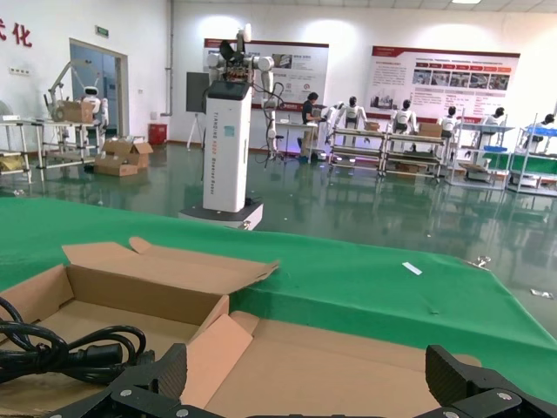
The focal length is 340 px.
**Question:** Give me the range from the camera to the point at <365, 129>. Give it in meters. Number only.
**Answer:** 6.10

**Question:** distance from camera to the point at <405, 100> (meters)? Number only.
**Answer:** 6.23

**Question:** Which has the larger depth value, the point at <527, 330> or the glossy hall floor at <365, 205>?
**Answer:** glossy hall floor at <365, 205>

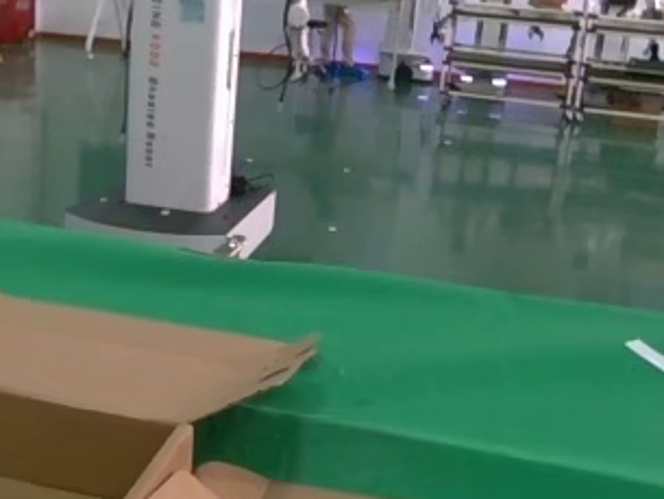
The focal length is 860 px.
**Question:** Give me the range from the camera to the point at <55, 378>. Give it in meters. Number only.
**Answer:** 0.51

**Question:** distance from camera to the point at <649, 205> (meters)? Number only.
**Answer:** 4.14

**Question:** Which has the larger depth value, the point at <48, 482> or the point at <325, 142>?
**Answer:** point at <325, 142>

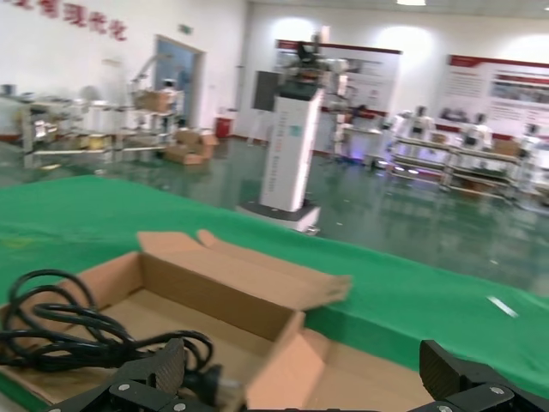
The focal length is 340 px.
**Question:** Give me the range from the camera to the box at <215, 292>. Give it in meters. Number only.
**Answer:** 0.43

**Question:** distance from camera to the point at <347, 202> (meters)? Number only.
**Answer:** 4.18

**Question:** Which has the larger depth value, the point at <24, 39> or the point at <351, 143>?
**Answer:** point at <351, 143>

